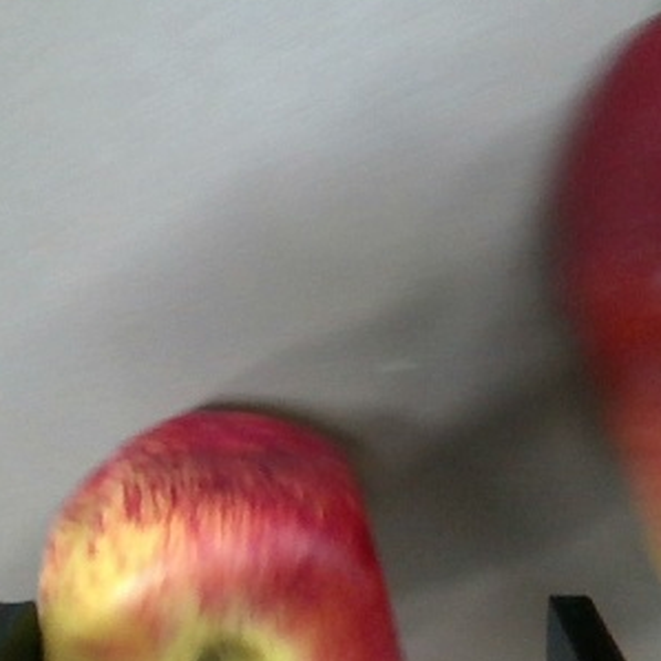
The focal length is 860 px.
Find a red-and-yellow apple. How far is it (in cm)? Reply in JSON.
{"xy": [219, 639], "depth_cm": 15.0}
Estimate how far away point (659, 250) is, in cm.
14.0
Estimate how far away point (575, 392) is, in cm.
19.4
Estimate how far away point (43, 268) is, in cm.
19.2
